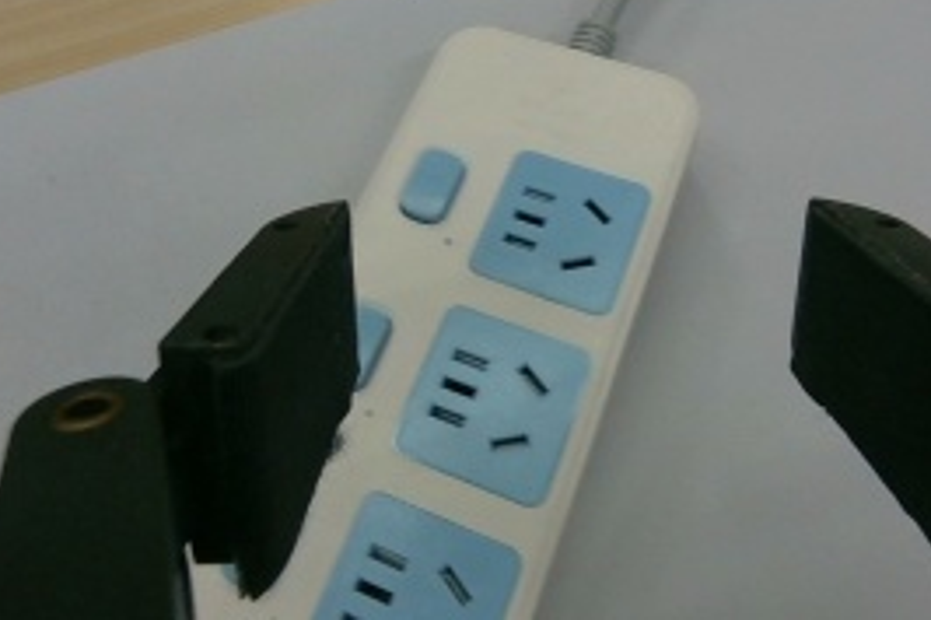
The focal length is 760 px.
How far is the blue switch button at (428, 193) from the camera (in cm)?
19.0
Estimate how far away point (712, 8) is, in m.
0.24
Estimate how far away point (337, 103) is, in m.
0.23
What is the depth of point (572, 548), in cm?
17.2
